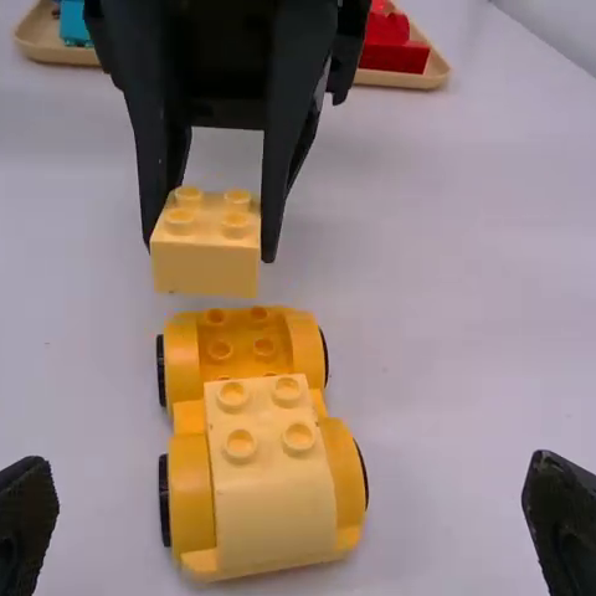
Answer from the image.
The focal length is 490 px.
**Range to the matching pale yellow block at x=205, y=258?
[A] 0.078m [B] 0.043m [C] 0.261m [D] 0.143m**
[D] 0.143m

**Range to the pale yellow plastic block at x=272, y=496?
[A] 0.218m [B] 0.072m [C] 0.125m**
[C] 0.125m

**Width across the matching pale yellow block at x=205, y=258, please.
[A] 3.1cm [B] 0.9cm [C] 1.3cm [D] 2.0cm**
[A] 3.1cm

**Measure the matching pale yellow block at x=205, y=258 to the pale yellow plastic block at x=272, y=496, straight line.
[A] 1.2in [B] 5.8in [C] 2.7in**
[C] 2.7in

